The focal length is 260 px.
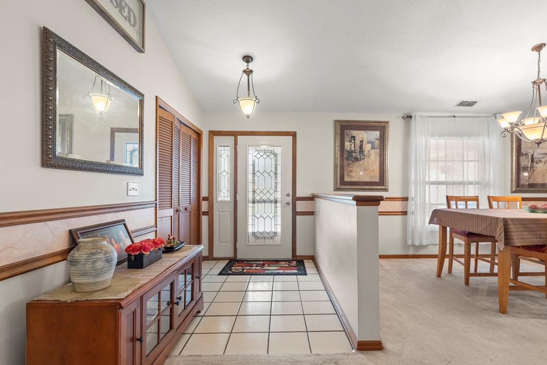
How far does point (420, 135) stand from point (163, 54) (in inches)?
150

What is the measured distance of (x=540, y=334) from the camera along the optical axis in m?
1.81

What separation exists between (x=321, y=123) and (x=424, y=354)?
11.3 ft

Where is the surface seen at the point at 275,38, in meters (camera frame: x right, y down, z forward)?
(0.04, -1.54, 2.89)

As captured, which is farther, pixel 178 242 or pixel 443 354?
pixel 178 242

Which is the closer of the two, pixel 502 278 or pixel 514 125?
pixel 502 278

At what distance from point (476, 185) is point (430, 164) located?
84cm

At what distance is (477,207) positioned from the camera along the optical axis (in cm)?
360

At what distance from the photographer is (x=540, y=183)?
4113 millimetres

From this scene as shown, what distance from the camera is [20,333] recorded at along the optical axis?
129 centimetres

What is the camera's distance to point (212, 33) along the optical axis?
9.43 ft

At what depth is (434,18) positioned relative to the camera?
100 inches

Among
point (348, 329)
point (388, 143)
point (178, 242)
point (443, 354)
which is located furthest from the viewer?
point (388, 143)

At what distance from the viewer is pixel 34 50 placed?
4.64ft

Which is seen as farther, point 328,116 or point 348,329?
point 328,116

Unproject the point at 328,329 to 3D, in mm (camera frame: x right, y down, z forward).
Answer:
(451, 1181, 2031)

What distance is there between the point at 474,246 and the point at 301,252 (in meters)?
3.06

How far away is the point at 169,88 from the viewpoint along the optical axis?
313 centimetres

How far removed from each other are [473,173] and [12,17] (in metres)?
5.34

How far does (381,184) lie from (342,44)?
7.50 ft

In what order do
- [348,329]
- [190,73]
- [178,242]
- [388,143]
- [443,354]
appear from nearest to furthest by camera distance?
[443,354], [348,329], [178,242], [190,73], [388,143]

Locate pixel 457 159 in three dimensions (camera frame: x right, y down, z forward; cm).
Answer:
(304, -37, 412)

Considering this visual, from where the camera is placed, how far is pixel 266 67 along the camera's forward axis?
3.37 meters
